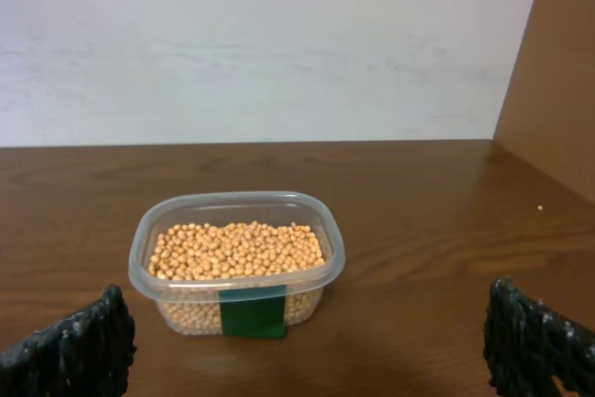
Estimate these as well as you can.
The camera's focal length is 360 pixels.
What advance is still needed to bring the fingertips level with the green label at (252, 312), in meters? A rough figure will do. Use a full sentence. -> The forward offset of the green label at (252, 312) from the gripper's fingertips along the tool axis is 0.13m.
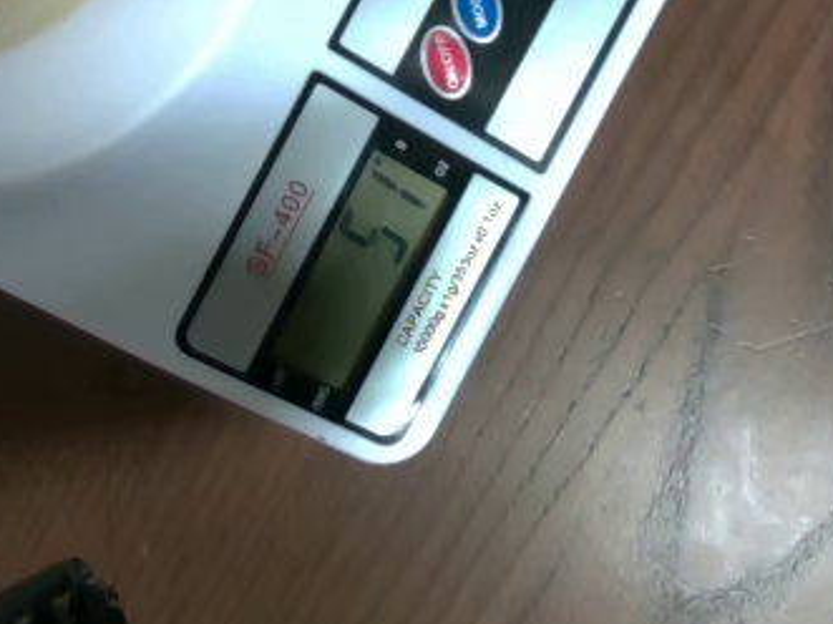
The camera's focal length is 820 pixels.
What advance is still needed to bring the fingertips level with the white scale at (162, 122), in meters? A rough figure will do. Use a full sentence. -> The forward offset of the white scale at (162, 122) from the gripper's fingertips along the tool axis is 0.10m.
